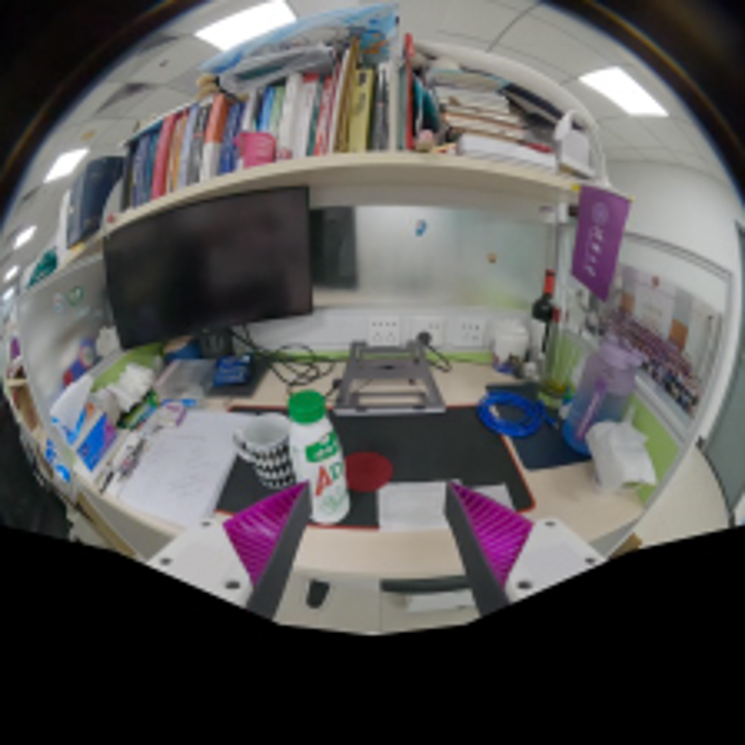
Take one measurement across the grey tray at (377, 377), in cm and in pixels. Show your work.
True size ~ 18.4 cm
Opposite edges: (344, 377), (430, 377)
Size in pixels = 430 - 344 = 86 px
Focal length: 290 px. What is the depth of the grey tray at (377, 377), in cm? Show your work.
Depth = focal length * true size / size in pixels = 290 * 18.4 / 86 = 62.0 cm
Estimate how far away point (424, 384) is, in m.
0.602
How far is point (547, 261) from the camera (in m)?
0.635
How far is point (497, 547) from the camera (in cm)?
8.1
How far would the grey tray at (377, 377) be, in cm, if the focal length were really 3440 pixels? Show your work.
Depth = focal length * true size / size in pixels = 3440 * 18.4 / 86 = 736.0 cm
